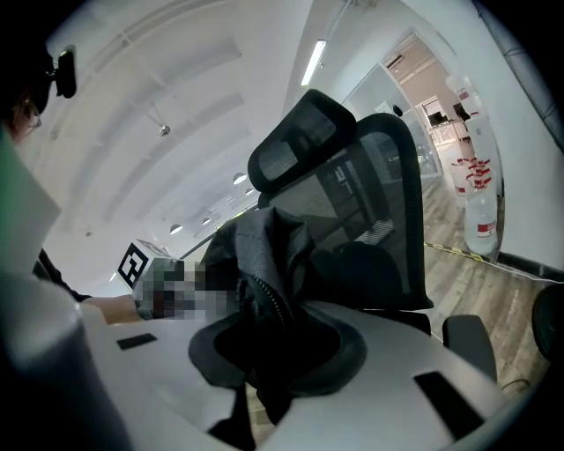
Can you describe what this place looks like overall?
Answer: It is a bright indoor space, probably an office, with a white ceiling, a wood-look floor and a black mesh office chair. A dark zippered fabric item is in front of the chair, held near the camera's gripper. Large clear bottles with red caps stand by the wall on the right, near a view into another room.
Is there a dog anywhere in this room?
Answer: No, there is no dog to be seen.
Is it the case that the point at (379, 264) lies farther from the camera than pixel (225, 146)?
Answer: no
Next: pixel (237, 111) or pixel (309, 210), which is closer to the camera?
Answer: pixel (309, 210)
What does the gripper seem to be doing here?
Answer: It seems to be handling a dark zippered fabric item, perhaps a piece of clothing or a bag, by the office chair.
